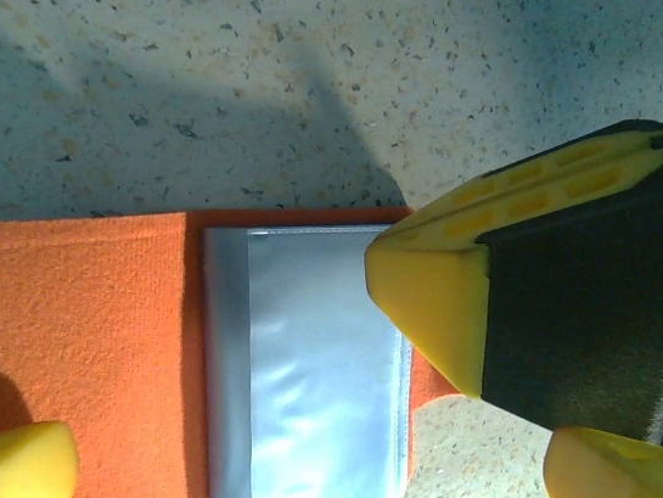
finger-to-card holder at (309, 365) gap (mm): 43
